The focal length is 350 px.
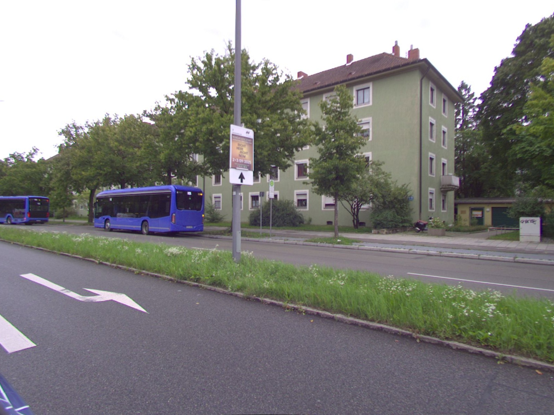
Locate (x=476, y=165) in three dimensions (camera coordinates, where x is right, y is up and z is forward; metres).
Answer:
(22.31, 4.55, 39.19)

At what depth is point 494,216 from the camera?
35402 millimetres

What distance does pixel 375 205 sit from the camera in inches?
1138

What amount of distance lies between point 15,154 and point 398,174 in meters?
57.0

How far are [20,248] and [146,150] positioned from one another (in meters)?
15.0

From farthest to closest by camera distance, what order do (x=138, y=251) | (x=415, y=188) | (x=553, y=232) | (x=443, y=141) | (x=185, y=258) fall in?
1. (x=443, y=141)
2. (x=415, y=188)
3. (x=553, y=232)
4. (x=138, y=251)
5. (x=185, y=258)

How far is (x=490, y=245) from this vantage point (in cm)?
1613

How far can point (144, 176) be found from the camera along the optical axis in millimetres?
32998

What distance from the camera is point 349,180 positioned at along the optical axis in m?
18.2

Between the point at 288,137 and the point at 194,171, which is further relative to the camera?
the point at 194,171

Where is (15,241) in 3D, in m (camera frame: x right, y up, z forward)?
(-11.20, -1.42, 14.51)

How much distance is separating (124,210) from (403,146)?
22775 millimetres

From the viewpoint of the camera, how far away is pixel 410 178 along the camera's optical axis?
89.0ft

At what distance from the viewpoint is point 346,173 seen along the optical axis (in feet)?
56.3

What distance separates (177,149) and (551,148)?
68.8ft

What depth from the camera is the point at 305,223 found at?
33.3m

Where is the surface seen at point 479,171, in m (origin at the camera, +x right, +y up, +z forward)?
(21.88, 3.75, 37.91)

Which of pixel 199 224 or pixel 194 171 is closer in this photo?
pixel 199 224

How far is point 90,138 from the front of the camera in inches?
1297

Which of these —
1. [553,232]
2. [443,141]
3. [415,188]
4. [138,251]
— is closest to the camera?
[138,251]

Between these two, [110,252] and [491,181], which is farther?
[491,181]

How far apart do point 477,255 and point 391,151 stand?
1630cm

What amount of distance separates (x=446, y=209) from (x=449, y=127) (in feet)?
25.4
